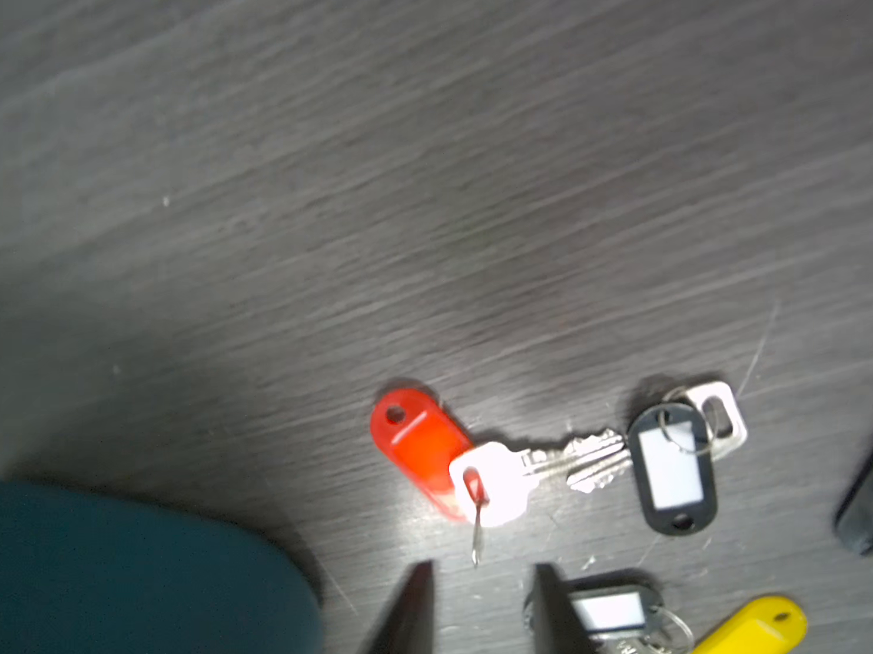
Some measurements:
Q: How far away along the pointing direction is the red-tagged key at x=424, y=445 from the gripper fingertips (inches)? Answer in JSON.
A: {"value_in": 1.4}
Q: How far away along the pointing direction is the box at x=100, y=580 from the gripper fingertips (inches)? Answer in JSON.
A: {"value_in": 0.3}
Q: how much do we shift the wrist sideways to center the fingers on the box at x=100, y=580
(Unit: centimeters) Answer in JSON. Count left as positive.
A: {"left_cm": 11.0}
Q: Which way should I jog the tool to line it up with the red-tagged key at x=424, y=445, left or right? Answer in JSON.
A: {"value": "left"}
